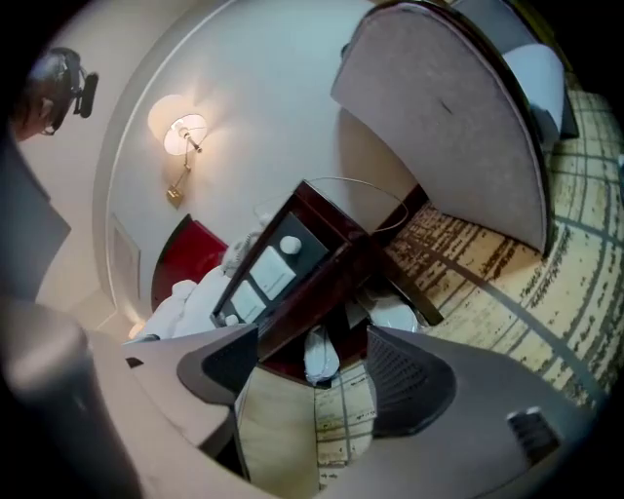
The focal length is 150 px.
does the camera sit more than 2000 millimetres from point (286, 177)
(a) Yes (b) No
(b) No
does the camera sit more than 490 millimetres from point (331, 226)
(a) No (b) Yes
(a) No
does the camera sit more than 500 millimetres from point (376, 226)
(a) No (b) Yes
(b) Yes
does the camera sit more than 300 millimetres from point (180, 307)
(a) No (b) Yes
(b) Yes
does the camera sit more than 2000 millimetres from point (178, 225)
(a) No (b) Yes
(a) No
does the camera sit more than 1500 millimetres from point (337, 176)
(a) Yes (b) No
(b) No
